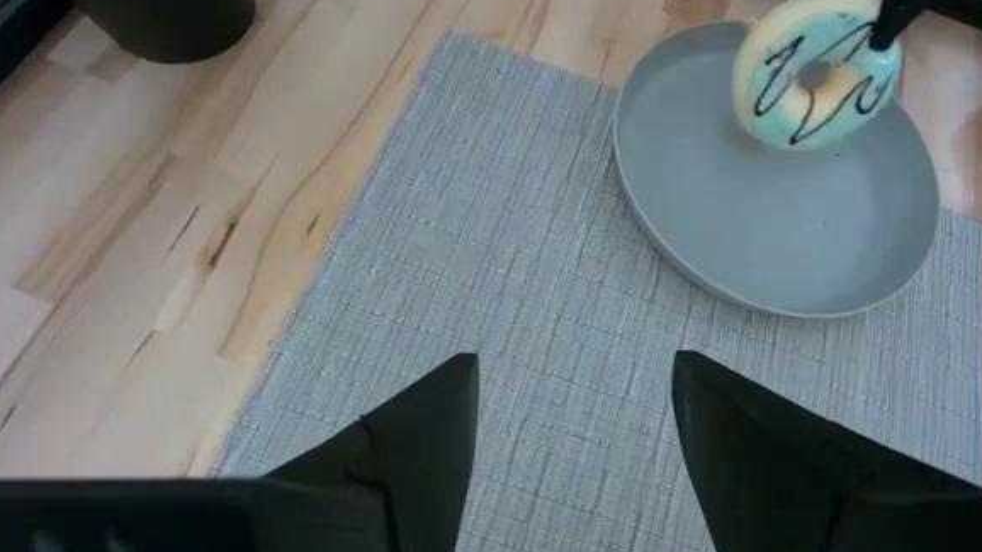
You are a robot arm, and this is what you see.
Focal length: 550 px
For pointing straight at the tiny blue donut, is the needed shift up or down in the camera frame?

Up from the camera's view.

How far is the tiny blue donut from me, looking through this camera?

0.265 meters from the camera.

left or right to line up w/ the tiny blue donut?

Easy: right.

